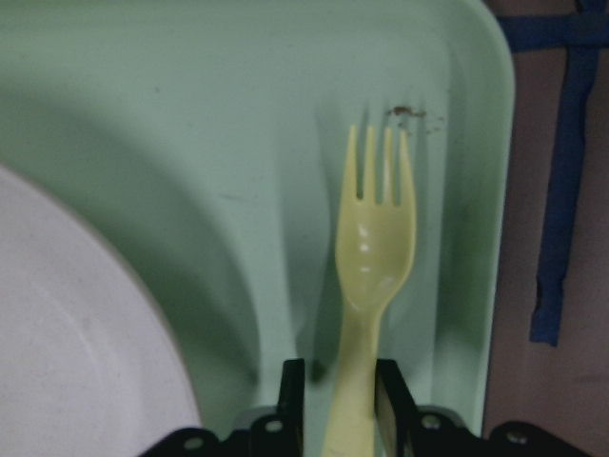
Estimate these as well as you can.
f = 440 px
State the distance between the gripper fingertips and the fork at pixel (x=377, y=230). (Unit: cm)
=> ~6.1 cm
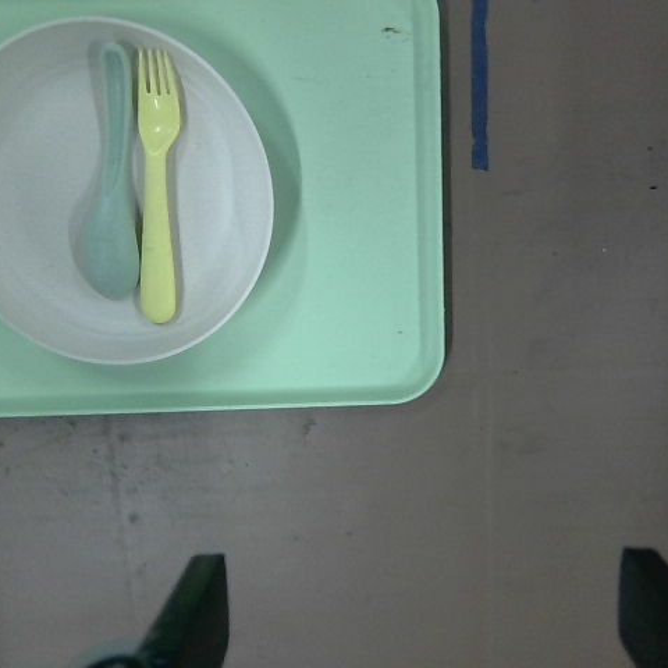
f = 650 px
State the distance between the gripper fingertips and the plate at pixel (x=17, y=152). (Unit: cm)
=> ~36.5 cm
